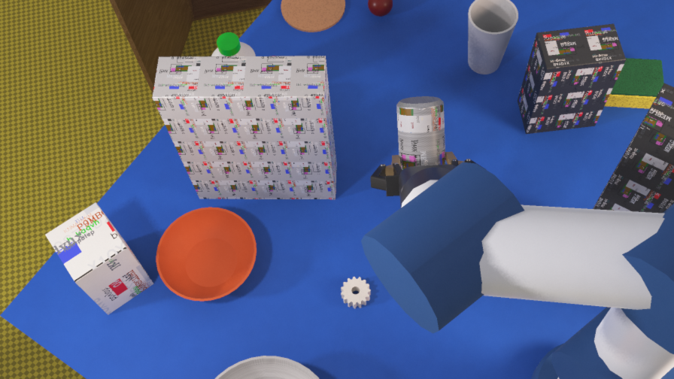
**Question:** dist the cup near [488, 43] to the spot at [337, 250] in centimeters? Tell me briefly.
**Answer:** Close to 35.4 cm.

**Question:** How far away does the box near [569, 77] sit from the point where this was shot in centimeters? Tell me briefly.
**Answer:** Somewhere near 99.0 cm.

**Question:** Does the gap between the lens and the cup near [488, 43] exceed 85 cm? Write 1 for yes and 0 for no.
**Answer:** 1

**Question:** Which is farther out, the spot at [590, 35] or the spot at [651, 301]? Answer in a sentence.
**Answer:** The spot at [590, 35] is further.

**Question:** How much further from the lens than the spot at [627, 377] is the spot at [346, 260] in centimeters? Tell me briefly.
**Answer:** Close to 32.1 cm.

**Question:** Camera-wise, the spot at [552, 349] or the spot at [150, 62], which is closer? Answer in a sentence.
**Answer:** The spot at [552, 349] is the nearer one.

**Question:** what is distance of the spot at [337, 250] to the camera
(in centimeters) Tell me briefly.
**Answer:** 104.2 cm.

